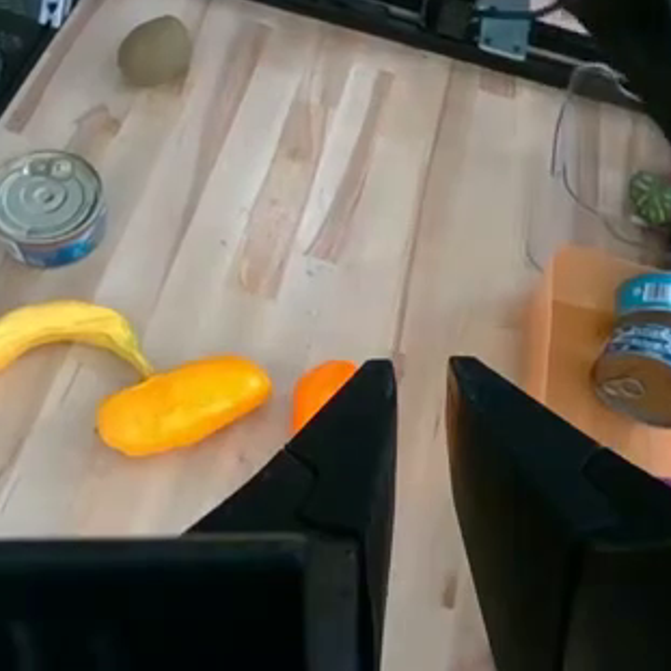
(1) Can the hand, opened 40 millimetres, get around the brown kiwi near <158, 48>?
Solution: no
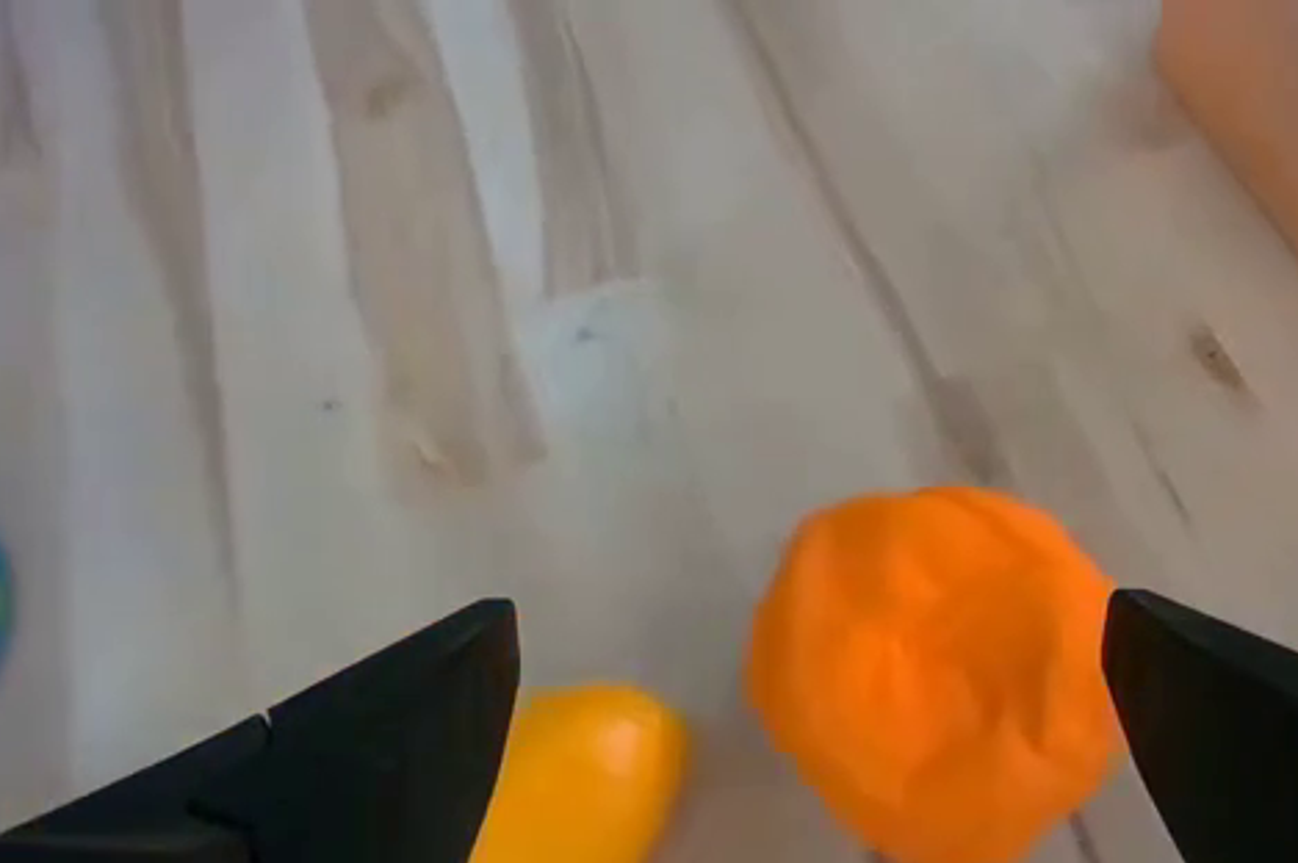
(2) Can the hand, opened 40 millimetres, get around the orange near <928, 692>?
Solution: no
